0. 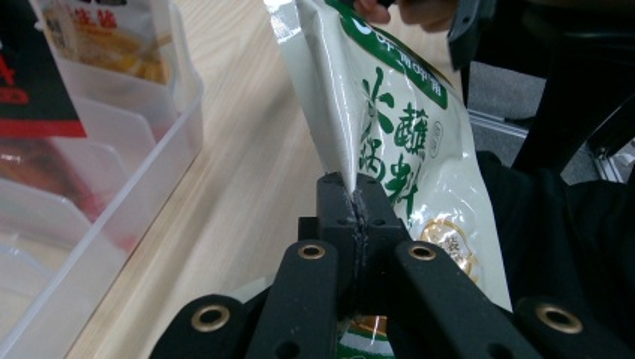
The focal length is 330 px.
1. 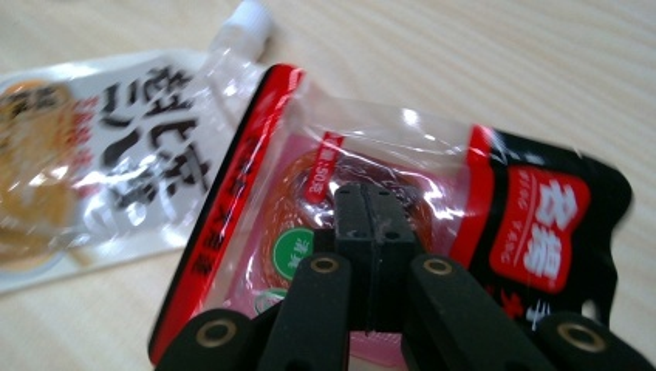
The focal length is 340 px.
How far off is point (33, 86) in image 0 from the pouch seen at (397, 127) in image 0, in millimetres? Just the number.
136
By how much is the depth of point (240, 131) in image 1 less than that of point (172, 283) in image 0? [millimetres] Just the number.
44
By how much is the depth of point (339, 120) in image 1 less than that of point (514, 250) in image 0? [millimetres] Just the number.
165
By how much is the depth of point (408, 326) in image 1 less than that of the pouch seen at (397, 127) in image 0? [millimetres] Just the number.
75
